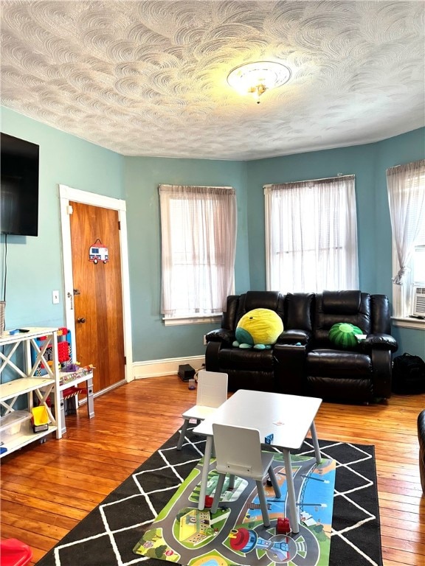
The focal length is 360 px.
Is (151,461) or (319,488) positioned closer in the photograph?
(319,488)

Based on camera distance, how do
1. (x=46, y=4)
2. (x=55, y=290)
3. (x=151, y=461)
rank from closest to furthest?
(x=46, y=4), (x=151, y=461), (x=55, y=290)

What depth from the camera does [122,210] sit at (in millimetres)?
4484

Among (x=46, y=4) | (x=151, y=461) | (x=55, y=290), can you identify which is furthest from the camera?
(x=55, y=290)

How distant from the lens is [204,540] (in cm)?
181

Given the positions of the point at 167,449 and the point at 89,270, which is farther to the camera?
the point at 89,270

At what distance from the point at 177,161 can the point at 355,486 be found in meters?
4.04

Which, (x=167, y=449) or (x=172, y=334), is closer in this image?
(x=167, y=449)

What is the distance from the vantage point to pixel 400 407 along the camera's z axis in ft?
11.3

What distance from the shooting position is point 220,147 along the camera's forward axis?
4.42m

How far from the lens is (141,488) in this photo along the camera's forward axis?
90.2 inches

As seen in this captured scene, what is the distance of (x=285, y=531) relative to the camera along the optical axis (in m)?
1.84

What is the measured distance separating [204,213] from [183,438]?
291 centimetres

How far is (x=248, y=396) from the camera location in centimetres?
255

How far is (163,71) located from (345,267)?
3.10 m

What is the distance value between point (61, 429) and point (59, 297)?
1.23 meters

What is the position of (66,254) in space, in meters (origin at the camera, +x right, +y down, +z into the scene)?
(-1.47, -0.28, 3.61)

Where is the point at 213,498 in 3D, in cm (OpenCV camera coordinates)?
(1, 123, 206)

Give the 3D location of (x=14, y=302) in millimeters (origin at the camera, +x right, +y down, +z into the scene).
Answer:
(-1689, 167, 3068)

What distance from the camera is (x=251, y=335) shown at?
397 centimetres

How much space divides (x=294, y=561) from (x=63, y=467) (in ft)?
5.62

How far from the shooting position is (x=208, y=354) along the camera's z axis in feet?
13.3

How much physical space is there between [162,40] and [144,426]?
298cm
